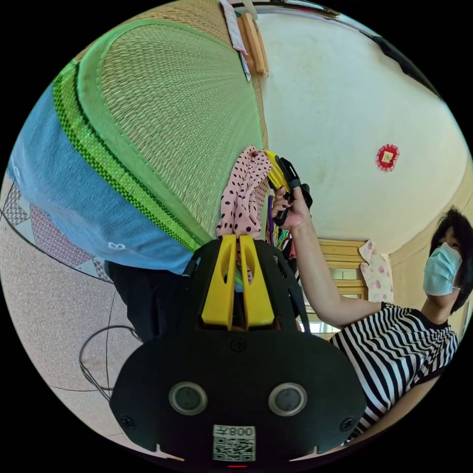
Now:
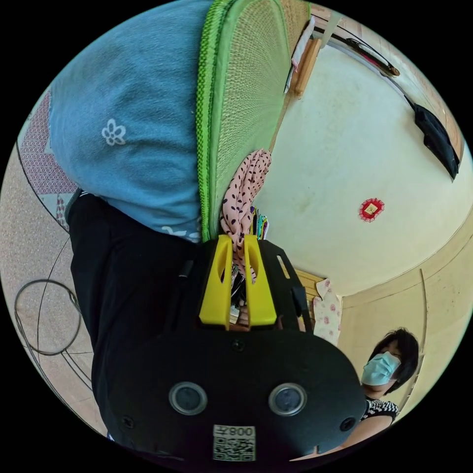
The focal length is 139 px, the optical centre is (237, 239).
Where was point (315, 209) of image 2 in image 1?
[332, 176]
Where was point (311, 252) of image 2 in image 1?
[343, 220]
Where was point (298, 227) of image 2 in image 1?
[322, 199]
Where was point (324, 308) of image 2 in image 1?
[373, 272]
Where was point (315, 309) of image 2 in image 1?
[365, 275]
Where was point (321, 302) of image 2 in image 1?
[368, 267]
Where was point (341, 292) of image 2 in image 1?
[386, 251]
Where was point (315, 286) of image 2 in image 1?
[358, 252]
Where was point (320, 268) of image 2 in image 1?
[358, 232]
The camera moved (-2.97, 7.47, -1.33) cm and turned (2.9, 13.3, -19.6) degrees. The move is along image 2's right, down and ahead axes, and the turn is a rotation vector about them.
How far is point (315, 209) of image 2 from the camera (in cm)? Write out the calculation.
Same point in image 1: (332, 176)
Lens distortion: too large to triangulate
Estimated depth ≈ 147.2 cm
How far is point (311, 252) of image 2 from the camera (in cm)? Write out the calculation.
Same point in image 1: (343, 220)
Lens distortion: too large to triangulate
Estimated depth ≈ 212.4 cm
